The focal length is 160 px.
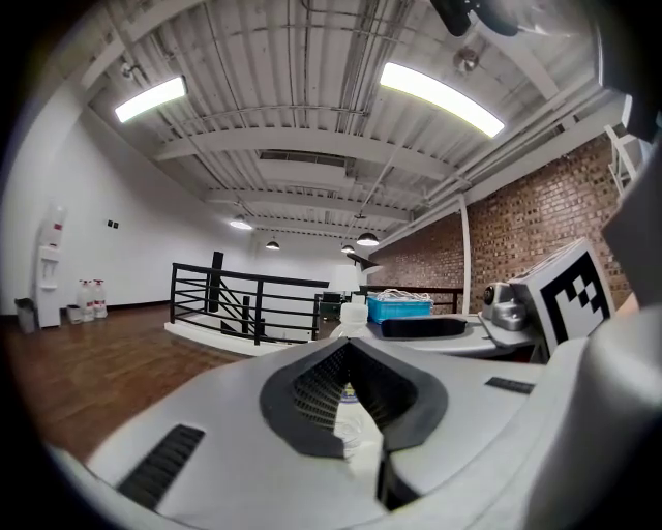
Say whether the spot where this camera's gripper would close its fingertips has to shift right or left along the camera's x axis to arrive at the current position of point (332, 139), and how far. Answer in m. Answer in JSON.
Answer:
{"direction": "left", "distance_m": 0.093}

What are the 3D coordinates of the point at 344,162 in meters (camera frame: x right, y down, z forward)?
(0.082, -1.469, 2.038)

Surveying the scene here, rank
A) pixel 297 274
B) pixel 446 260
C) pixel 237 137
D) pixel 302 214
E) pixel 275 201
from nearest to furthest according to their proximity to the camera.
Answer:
pixel 237 137
pixel 446 260
pixel 275 201
pixel 302 214
pixel 297 274

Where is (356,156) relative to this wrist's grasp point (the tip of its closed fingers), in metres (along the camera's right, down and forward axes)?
(0.211, -1.422, 1.669)

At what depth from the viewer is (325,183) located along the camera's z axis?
2.50 metres

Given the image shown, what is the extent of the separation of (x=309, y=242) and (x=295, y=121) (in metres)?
3.85

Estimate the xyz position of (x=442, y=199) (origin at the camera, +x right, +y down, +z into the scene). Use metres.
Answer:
(1.890, -1.171, 2.452)

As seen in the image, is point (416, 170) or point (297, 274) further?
point (297, 274)

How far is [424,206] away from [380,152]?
196.8cm

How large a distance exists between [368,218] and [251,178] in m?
3.06

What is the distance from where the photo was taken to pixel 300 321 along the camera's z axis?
16.035ft

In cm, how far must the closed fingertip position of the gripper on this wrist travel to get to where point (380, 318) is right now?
86.6

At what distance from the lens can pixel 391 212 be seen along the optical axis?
11.510ft

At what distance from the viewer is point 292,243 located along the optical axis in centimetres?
509.0

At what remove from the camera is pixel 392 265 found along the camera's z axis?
4.30 m

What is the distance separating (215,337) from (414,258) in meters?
3.98

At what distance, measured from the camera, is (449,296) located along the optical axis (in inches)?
87.56

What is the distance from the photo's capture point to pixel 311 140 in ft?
5.41

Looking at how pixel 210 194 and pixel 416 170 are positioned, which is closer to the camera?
pixel 416 170

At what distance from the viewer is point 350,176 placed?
7.723 feet

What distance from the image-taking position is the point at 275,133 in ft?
5.11

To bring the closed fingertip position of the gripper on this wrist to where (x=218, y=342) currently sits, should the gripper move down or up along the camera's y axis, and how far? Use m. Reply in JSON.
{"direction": "down", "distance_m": 1.019}

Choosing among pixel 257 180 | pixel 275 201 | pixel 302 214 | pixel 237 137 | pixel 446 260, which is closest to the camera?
pixel 237 137

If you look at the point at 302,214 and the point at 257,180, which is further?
the point at 302,214

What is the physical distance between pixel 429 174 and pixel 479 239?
1186 mm

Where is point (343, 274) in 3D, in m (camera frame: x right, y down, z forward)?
(0.029, 0.073, 0.949)

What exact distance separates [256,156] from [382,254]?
14.151ft
